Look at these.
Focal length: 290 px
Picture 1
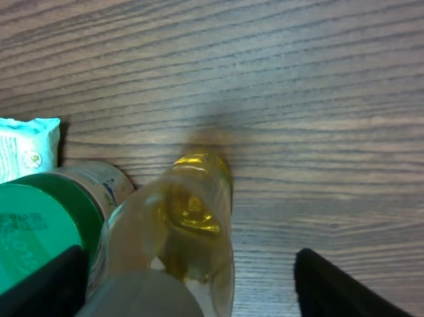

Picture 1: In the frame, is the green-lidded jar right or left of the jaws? left
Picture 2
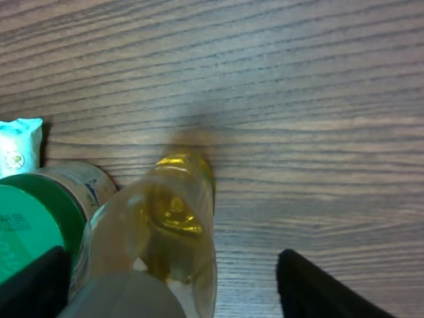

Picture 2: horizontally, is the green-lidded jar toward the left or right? left
